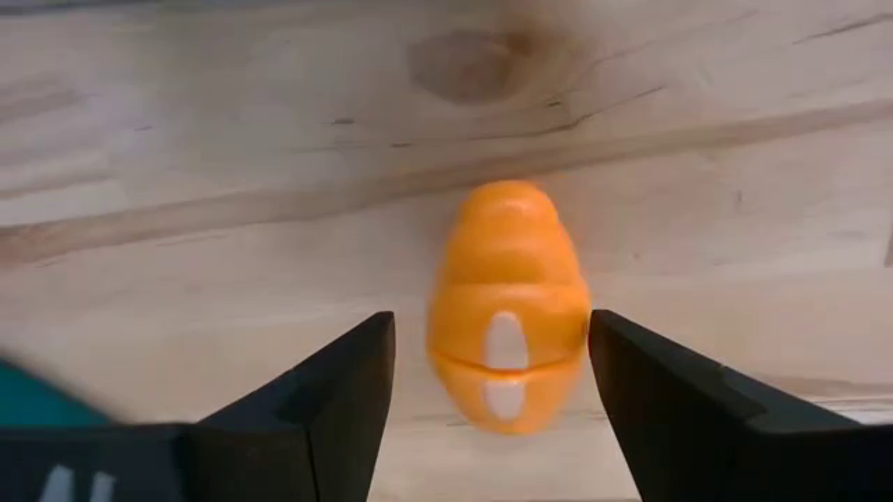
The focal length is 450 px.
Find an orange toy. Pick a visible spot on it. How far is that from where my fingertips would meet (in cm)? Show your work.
Where the fingertips would meet: pixel (500, 330), depth ≈ 10.9 cm
Orange toy: pixel (509, 328), depth ≈ 10.5 cm
Ahead = object depth - fingertip depth = 10.5 - 10.9 = -0.4 cm
Right of the fingertips ≈ 0.2 cm
Down from the fingertips ≈ -0.1 cm
Distance = √(ahead² + right² + down²) = √((-0.4)² + 0.2² + (-0.1)²) = 0.5 cm
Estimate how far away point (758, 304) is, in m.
0.125
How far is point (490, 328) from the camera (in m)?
0.105
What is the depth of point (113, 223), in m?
0.138
